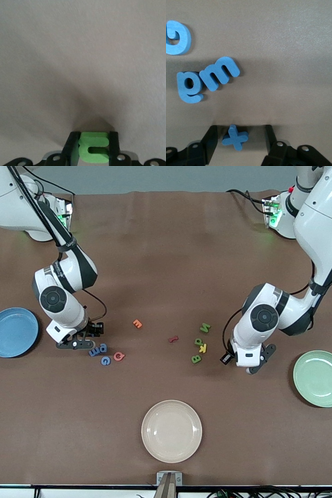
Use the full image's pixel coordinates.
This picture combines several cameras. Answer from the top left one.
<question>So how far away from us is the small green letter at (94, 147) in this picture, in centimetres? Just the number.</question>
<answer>15.9</answer>
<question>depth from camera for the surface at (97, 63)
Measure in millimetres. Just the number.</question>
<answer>144</answer>
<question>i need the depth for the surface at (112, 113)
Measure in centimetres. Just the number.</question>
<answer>15.3</answer>
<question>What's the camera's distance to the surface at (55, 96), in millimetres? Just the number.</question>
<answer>153</answer>
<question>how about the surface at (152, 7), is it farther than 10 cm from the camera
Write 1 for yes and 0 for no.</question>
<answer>1</answer>
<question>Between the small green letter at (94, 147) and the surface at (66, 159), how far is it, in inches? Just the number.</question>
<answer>1.7</answer>
